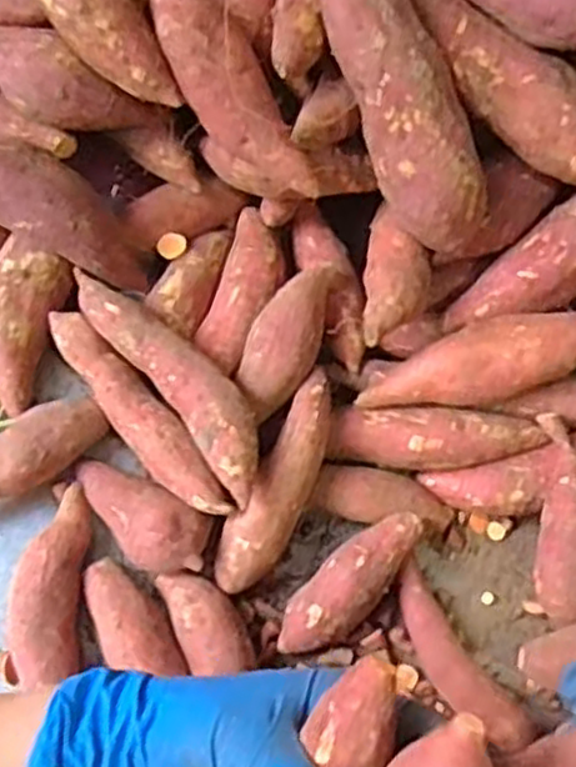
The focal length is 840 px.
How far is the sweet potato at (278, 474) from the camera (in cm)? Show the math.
Opposite edges: (330, 385), (218, 586)
Physical size ≈ 13.2 cm
Apparent size = sqrt((330 - 218)^2 + (586 - 385)^2) = 230 px
Distance from the camera = focal length * physical size / apparent size = 840 * 13.2 / 230 = 48.2 cm
